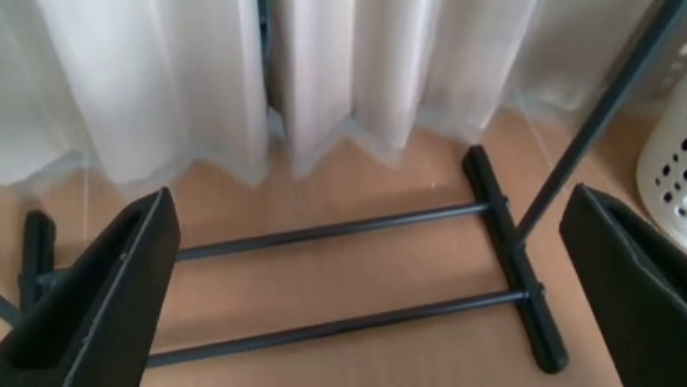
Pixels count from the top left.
**Question:** how far away is point (x=121, y=178) from the camera in this shot
(Unit: cm) Format: JSON
**Answer:** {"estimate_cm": 88.2}

**Question:** how far away is point (x=196, y=17) from the camera in this shot
(Unit: cm) Format: JSON
**Answer:** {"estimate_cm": 71.3}

**Question:** how far away is point (x=586, y=4) from the camera in this shot
(Unit: cm) Format: JSON
**Answer:** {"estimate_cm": 87.6}

**Question:** how far away is point (x=166, y=47) from the camera in this shot
(Unit: cm) Format: JSON
**Answer:** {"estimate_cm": 78.2}

**Question:** how far away is point (x=390, y=196) from the camera in this shot
(Unit: cm) Format: JSON
**Answer:** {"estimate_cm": 95.0}

**Question:** how far away is point (x=379, y=82) from the camera in this shot
(Unit: cm) Format: JSON
**Answer:** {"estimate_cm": 86.9}

**Question:** What is the direct line distance between point (x=196, y=17) and point (x=379, y=82)? (Unit: cm) Format: JSON
**Answer:** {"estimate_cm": 29.6}

**Question:** Please compute the straight-line distance between point (x=586, y=4) and point (x=166, y=47). (Unit: cm) Format: JSON
**Answer:** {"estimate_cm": 64.9}

